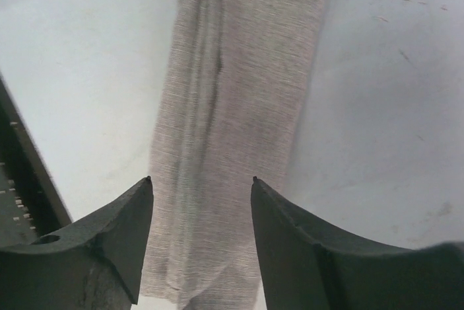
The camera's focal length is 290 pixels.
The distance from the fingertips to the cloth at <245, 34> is 10.1 cm.
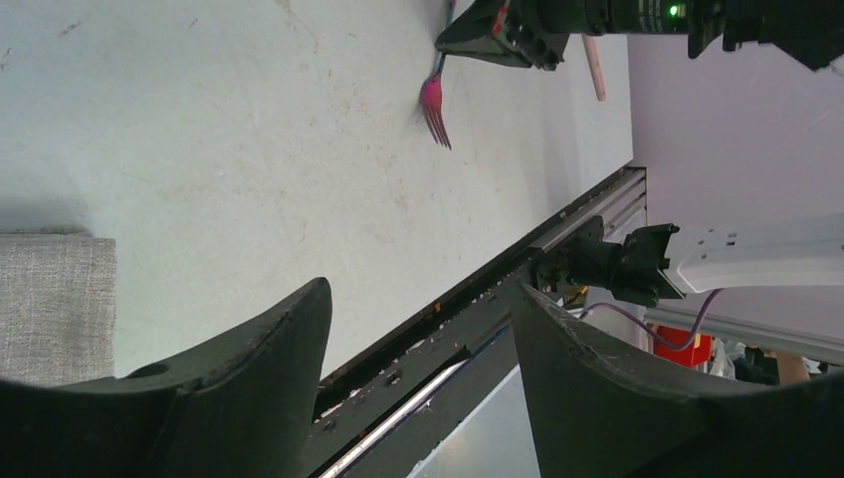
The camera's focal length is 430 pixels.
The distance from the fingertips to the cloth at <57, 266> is 16.3 cm.
